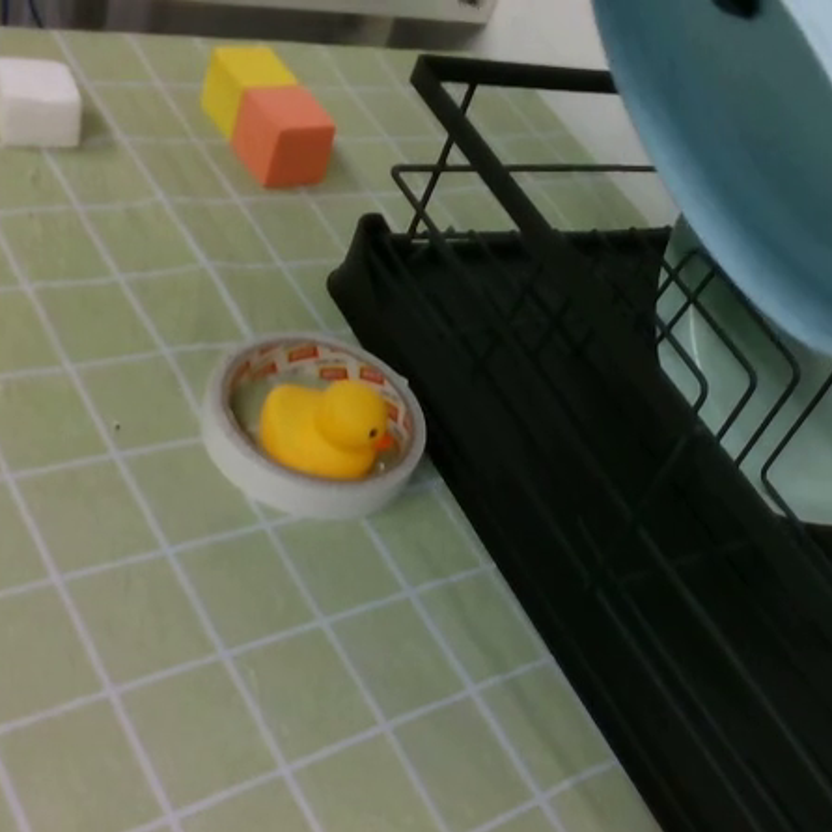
How long is the yellow rubber duck from one end to the other? Measure in centimetres. Roughly is fine.
Answer:
5
How much is the width of the yellow rubber duck? Measure in centimetres. Roughly is fine.
Answer:
4
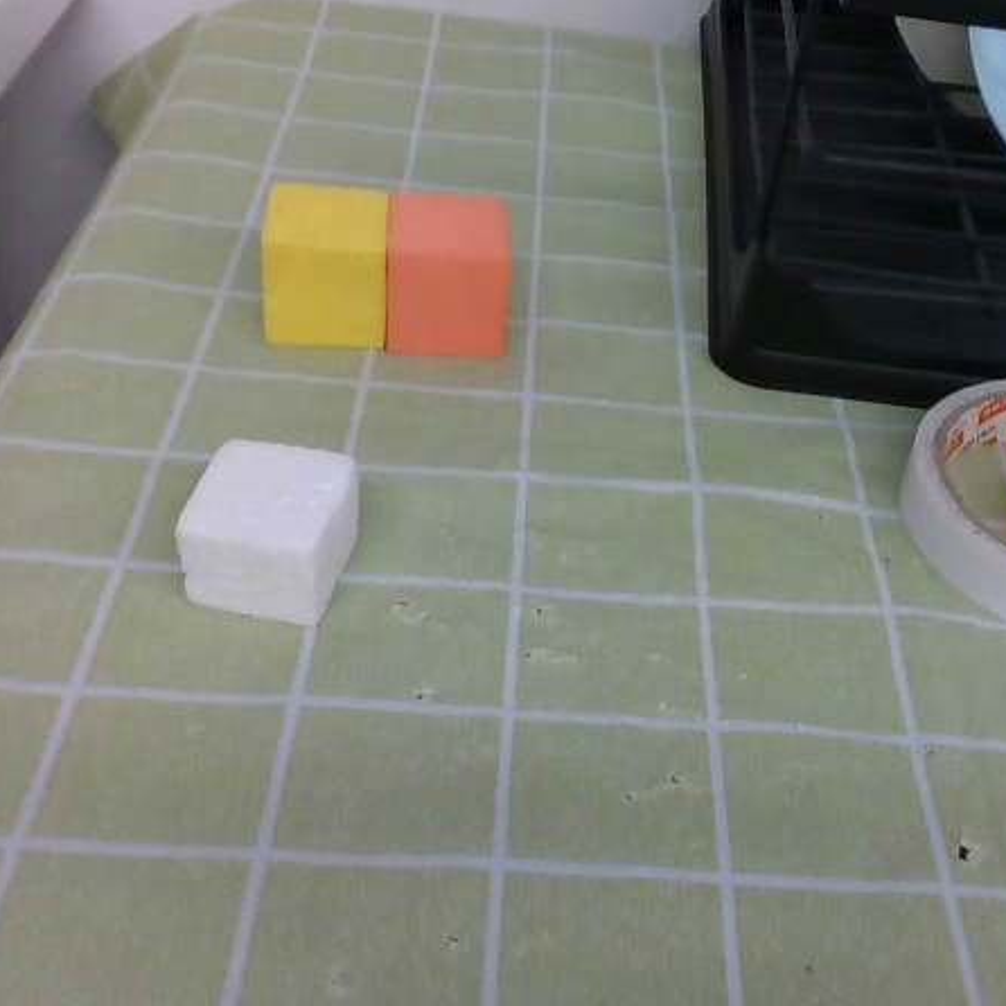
How much is the width of the white cube? Measure in centimetres. Roughly is fine.
Answer:
4
